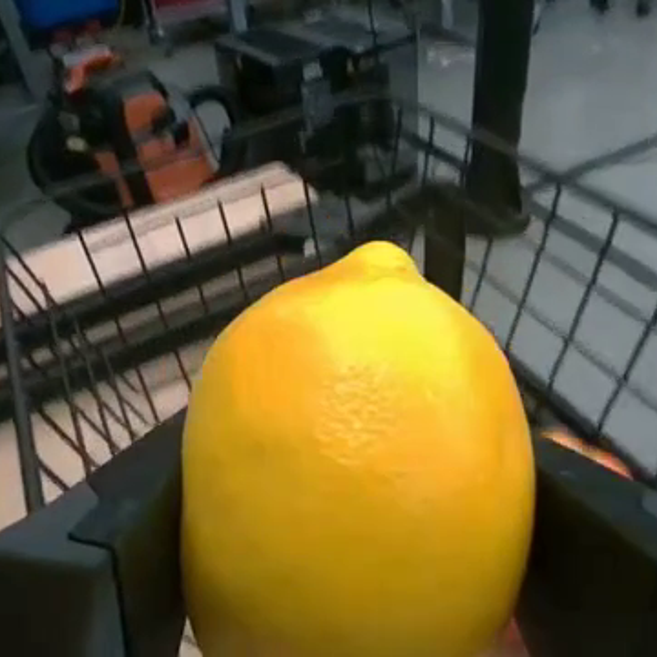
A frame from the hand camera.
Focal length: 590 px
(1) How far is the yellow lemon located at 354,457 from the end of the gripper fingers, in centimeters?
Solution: 4.1 cm
